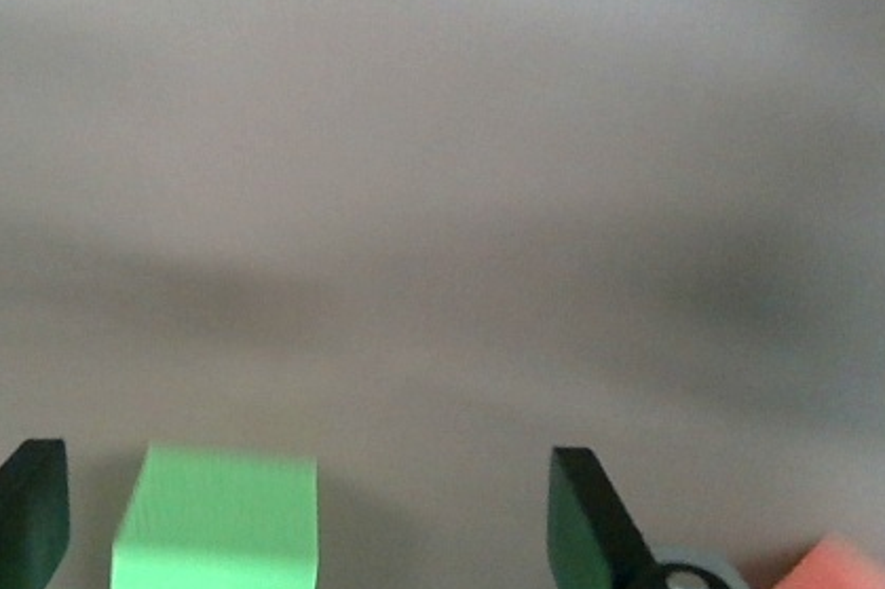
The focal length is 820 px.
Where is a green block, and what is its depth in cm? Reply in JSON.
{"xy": [216, 543], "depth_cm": 23.9}
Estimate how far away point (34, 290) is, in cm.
26.6
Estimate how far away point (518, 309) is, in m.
0.28
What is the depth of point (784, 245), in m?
0.27
